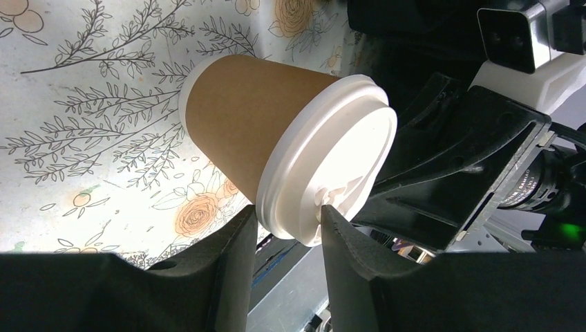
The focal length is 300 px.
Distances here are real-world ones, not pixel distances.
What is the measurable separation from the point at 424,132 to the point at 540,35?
78mm

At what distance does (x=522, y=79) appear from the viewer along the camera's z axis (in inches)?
6.96

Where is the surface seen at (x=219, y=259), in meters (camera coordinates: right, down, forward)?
(-0.020, 0.024, 0.078)

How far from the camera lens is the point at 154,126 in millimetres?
170

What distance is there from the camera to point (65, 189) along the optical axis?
0.489ft

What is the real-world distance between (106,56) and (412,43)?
0.220m

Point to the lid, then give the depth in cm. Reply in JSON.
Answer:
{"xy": [332, 159], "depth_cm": 12.2}

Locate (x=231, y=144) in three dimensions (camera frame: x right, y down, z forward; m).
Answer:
(-0.030, -0.012, 0.139)

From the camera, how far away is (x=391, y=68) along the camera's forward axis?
0.272 metres

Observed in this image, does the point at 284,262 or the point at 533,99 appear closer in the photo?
the point at 533,99

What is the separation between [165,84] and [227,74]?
1.47 inches

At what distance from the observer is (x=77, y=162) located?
147mm

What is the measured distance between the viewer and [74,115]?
0.447ft

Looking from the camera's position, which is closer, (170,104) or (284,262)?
(170,104)

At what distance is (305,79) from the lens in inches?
5.30

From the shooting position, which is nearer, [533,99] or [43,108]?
[43,108]

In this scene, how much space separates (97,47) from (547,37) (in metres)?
0.228

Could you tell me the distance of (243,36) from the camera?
0.186 m
